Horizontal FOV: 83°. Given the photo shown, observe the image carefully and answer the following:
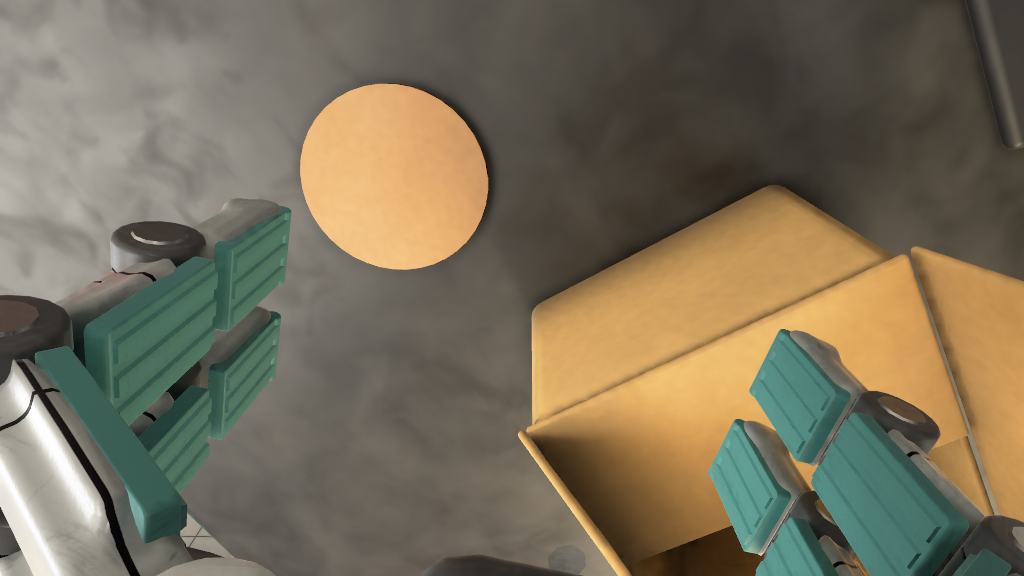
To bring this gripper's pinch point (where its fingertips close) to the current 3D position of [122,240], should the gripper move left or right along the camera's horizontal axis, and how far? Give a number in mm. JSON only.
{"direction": "left", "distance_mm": 69}

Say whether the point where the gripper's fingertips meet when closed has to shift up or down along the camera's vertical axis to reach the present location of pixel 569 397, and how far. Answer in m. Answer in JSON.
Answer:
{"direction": "down", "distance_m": 0.024}

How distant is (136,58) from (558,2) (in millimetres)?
191

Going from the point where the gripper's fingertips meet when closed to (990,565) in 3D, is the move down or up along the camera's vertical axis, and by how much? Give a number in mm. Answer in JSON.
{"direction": "down", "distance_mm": 22}

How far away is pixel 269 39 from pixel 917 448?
0.28 m

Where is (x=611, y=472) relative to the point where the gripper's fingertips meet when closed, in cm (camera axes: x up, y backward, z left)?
(-5.3, -7.0, -3.6)

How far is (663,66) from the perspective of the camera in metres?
0.26

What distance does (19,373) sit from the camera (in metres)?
0.07

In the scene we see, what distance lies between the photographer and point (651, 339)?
0.22 metres

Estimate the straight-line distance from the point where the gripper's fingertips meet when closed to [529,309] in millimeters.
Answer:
160

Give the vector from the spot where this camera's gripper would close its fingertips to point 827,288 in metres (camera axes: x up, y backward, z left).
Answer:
(0.016, -0.039, -0.100)

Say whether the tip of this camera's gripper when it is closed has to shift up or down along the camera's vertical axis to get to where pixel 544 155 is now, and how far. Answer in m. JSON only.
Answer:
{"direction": "up", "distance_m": 0.079}

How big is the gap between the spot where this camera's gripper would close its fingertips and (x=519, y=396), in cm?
18.8

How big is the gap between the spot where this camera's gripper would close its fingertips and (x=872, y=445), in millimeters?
78

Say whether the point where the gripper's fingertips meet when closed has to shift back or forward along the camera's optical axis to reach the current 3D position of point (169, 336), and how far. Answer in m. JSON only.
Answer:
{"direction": "back", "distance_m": 0.055}

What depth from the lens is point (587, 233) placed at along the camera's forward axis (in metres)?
0.29

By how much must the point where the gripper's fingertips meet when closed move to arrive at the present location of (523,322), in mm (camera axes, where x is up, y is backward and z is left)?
(-2, -163, -4)

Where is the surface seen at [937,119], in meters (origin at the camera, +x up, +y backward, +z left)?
(0.076, -0.264, -0.193)

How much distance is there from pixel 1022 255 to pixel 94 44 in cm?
45.2

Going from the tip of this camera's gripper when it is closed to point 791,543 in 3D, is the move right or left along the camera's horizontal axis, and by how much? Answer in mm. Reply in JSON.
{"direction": "right", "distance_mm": 56}
